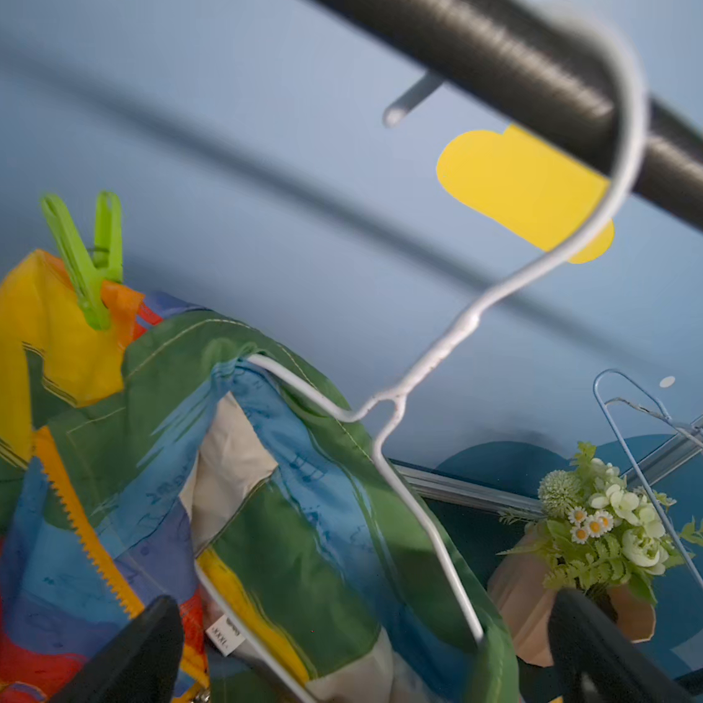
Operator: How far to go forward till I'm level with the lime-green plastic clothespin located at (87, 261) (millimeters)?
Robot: 114 mm
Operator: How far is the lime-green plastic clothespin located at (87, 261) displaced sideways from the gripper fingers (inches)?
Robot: 4.7 in left
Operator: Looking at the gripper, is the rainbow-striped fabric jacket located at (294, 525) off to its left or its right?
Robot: left
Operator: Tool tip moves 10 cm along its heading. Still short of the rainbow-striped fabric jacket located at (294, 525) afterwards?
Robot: no
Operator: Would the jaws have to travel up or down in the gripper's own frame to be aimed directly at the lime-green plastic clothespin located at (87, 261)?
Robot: up
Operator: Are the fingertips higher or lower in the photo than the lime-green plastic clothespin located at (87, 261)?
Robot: lower
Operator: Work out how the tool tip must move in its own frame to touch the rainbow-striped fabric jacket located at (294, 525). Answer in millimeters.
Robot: 30 mm left; 51 mm down; 67 mm forward
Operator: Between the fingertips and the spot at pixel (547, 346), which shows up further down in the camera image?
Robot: the fingertips
